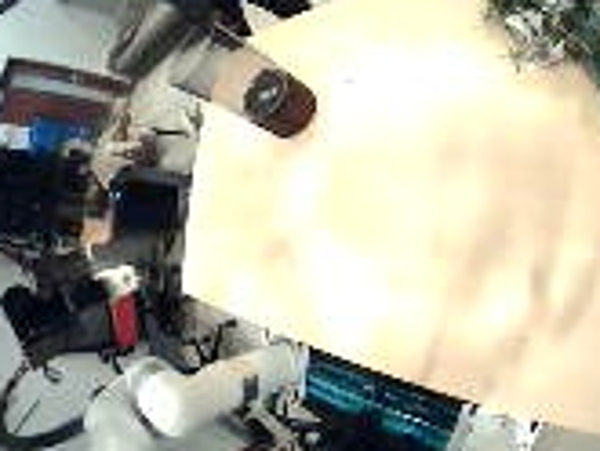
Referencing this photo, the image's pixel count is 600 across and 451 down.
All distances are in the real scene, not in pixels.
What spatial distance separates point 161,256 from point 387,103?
2.36m

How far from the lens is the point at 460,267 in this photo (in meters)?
0.34

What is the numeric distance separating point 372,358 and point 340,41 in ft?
2.02

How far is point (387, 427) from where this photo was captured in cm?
40.7

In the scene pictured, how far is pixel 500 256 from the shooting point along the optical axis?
0.31 meters

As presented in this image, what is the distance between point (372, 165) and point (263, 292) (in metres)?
0.33

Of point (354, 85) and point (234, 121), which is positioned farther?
point (234, 121)

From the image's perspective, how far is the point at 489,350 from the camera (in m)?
0.30

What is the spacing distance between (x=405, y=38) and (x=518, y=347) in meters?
0.54

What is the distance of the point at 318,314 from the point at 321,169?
268 millimetres

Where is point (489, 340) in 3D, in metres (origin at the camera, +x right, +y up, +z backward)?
(0.260, -0.148, -0.301)

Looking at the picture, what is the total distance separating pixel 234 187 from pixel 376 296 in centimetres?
42.4

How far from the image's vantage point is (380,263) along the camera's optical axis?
1.377 feet

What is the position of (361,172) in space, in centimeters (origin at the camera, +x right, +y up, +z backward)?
(10.3, 9.1, -46.0)

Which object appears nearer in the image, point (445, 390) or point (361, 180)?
point (445, 390)

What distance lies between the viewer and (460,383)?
0.31 meters

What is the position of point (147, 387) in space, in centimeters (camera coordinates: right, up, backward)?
(-24.5, -23.9, -34.7)

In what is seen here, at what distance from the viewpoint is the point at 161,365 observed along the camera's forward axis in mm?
401

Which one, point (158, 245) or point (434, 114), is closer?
point (434, 114)

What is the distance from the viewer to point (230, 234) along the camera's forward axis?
25.62 inches

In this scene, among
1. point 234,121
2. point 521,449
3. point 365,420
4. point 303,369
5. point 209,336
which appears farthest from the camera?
point 209,336

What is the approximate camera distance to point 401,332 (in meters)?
0.38

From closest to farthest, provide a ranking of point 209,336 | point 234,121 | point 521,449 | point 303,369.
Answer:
point 521,449
point 303,369
point 234,121
point 209,336
